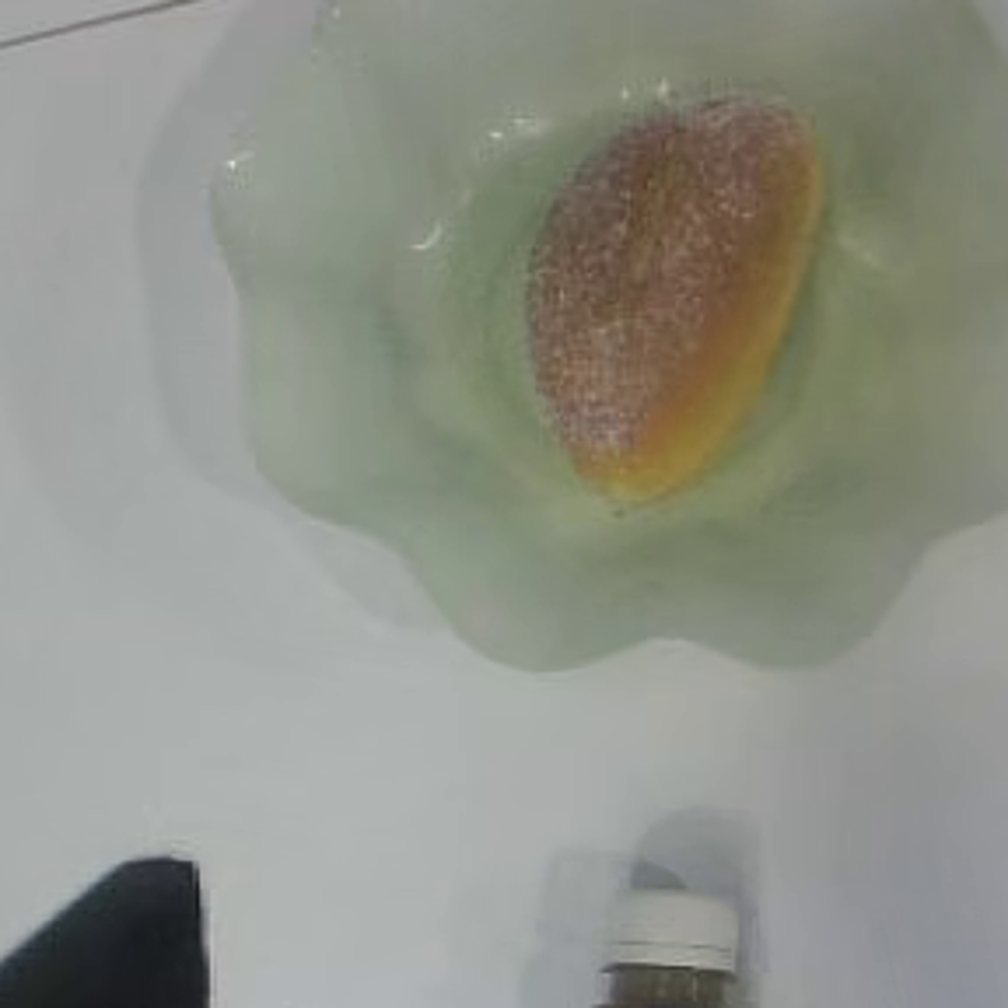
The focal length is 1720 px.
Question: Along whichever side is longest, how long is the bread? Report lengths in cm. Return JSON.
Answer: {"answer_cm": 10.4}

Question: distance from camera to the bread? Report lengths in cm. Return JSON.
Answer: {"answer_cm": 41.4}

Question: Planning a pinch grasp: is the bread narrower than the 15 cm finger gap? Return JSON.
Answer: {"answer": true}

